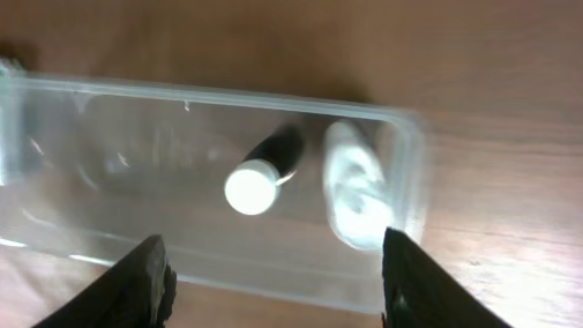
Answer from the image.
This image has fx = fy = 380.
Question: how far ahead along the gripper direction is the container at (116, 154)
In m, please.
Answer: 0.253 m

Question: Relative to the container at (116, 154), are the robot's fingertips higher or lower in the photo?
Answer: lower

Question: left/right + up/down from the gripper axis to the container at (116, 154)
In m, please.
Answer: left by 0.146 m, down by 0.116 m

